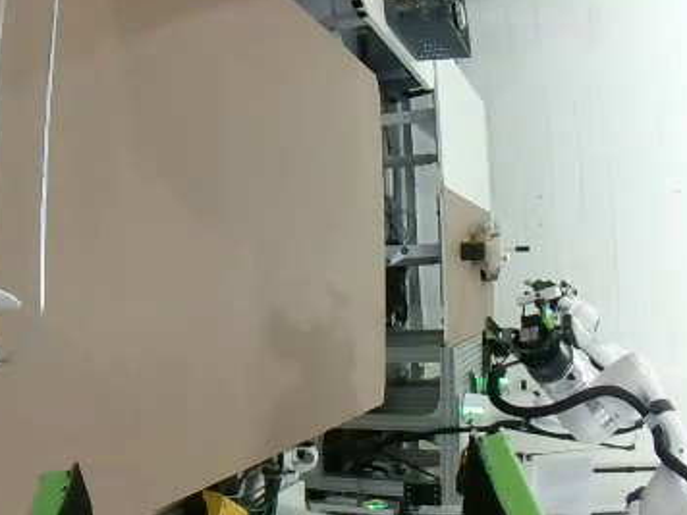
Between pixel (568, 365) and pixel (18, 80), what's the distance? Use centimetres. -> About 90.0 cm.
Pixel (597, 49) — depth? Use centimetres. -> About 424.0 cm.
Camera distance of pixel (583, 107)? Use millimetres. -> About 4272 mm.
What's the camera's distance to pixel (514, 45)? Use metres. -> About 4.470 m.
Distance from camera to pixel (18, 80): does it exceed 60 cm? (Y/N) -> N.
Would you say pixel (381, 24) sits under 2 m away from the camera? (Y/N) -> Y.
